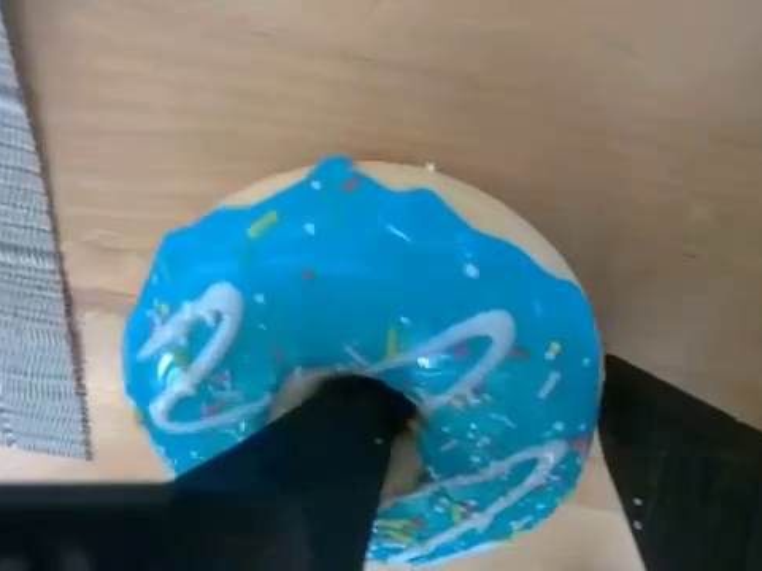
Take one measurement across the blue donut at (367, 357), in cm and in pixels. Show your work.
True size ≈ 7.7 cm
Edges: (157, 249), (586, 459)
Size in pixels = √((586 - 157)² + (459 - 249)²) = 478 px
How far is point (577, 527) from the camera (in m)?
0.14
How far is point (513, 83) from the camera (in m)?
0.09
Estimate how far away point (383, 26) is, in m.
0.08
